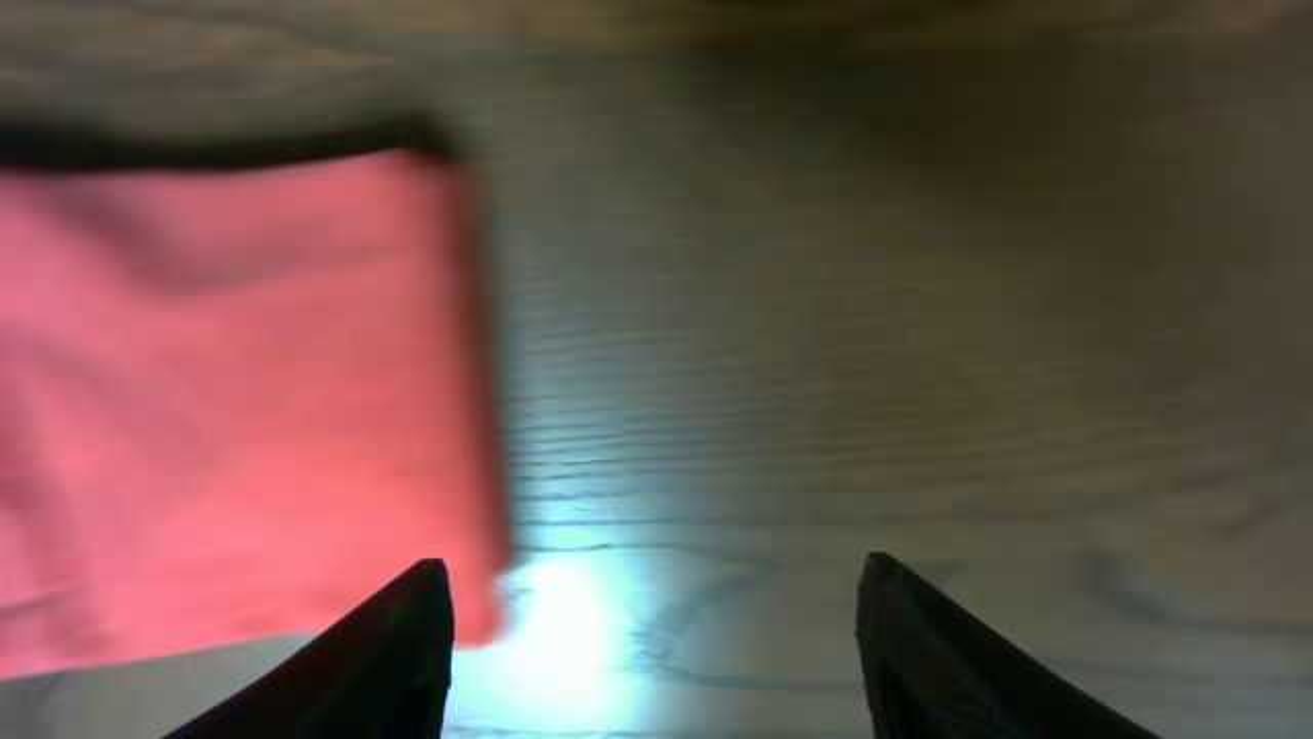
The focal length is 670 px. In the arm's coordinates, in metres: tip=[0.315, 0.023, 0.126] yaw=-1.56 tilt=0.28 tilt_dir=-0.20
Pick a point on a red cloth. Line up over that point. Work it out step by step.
Red cloth: pixel (249, 434)
Spot straight below the gripper: (628, 406)
Gap right in the picture ≈ -0.129 m
Gap up in the picture ≈ -0.010 m
Picture right, in the arm's axes = (cos(yaw), sin(yaw)) = (cos(-1.56), sin(-1.56)) = (0.011, -1.000)
Picture up, in the arm's axes = (-sin(yaw), cos(yaw)) = (1.000, 0.011)
Move = gap right × picture right + gap up × picture up = -0.129 × (0.011, -1.000) + (-0.010) × (1.000, 0.011) = (-0.011, 0.129) m
Goal = tip + move = (0.315, 0.023) + (-0.011, 0.129) = (0.304, 0.152) m
Length of the move = √((-0.011)² + 0.129²) = 0.129 m
Lined up before moving (within 0.02 m)? 0.129 ≥ 0.02, so no
